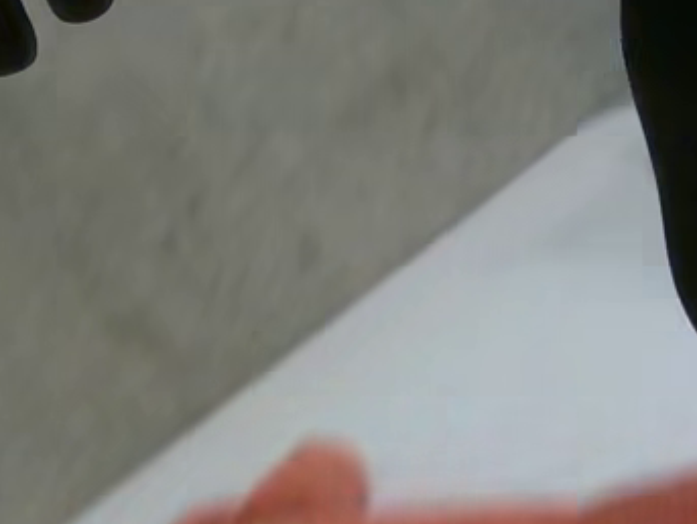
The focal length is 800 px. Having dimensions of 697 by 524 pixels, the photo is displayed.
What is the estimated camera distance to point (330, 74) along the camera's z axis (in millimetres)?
800

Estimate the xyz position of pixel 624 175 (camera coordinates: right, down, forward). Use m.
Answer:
(0.251, -0.079, 0.733)

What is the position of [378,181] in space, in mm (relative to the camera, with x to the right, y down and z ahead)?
(31, -83, 826)

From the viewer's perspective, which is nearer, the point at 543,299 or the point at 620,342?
the point at 620,342

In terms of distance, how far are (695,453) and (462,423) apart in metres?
0.148

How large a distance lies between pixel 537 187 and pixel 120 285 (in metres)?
0.442

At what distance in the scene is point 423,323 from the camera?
0.656 meters

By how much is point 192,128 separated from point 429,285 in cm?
26.0

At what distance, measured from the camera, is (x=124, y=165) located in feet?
2.254

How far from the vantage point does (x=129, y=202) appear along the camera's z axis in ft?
2.257

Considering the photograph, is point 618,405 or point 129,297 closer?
point 618,405

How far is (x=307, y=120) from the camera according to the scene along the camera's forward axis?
78.5cm

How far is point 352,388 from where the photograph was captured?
60.6cm

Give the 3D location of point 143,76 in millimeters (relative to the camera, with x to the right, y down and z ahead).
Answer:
(-183, -166, 699)

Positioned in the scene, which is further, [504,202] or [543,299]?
[504,202]

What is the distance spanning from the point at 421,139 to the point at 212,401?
1.161 ft

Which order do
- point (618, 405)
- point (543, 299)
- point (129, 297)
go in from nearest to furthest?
point (618, 405), point (543, 299), point (129, 297)

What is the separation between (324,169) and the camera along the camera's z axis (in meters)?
0.792

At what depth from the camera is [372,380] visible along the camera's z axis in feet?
1.982

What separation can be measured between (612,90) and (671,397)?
70.6cm

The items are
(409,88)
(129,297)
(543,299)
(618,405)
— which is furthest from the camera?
(409,88)

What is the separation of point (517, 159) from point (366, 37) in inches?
9.21

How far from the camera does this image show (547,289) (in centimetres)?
59.1
